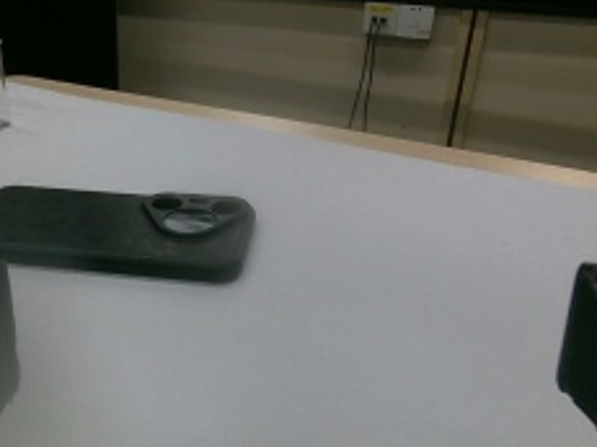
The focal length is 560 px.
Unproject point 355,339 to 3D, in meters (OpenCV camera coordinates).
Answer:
(0.024, 0.051, 0.247)

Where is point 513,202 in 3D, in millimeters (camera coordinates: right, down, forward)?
(138, -13, 384)

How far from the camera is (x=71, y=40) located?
1.334 meters

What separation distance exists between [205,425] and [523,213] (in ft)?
0.847

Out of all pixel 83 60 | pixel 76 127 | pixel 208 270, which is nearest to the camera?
pixel 208 270

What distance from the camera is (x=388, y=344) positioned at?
0.245 m

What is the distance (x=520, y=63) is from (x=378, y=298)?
134.4cm

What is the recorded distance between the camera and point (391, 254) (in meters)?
0.315

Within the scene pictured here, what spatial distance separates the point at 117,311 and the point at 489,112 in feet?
4.698

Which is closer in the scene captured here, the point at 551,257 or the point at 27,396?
the point at 27,396

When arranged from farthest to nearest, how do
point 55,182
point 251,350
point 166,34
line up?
1. point 166,34
2. point 55,182
3. point 251,350

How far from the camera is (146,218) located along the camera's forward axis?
30.7 cm

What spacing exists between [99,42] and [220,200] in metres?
1.284

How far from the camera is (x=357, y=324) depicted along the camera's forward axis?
0.257 m

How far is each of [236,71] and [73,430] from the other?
1.608 meters

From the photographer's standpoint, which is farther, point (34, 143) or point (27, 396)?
point (34, 143)

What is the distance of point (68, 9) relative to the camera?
1.306m

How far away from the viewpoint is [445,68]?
4.934 feet

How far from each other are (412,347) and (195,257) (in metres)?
0.111

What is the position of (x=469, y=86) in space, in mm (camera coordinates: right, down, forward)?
(431, -349, 1508)

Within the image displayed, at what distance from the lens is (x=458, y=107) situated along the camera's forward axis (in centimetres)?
153.9

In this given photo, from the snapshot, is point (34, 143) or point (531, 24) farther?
point (531, 24)

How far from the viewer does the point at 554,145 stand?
4.930ft
